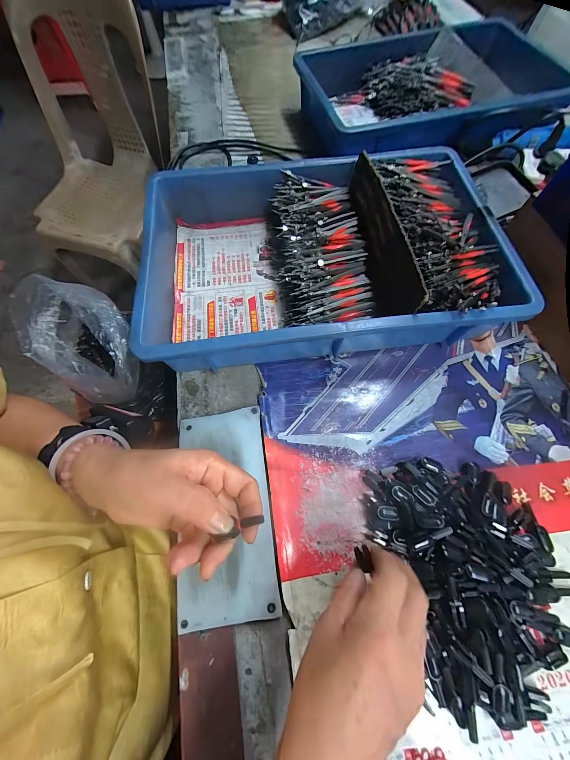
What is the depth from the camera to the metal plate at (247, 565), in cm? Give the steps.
Edges: (207, 415), (231, 626)
Actual span across the line of sight ~ 21.9 cm
Apparent span = sqrt((231 - 207)**2 + (626 - 415)**2) = 212 px
Focal length ~ 270 px
Distance from the camera = focal length * actual span / apparent span = 270 * 21.9 / 212 = 27.9 cm
